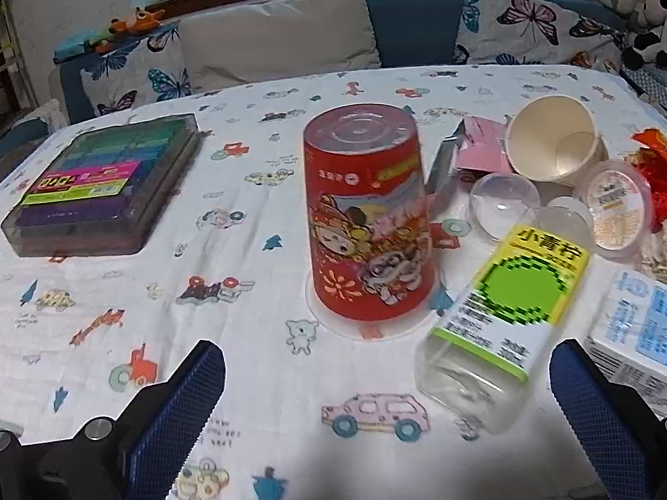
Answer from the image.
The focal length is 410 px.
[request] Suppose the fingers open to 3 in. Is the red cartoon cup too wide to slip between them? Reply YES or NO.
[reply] NO
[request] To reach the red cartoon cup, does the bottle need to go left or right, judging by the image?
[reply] Left
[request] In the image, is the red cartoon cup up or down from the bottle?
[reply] Up
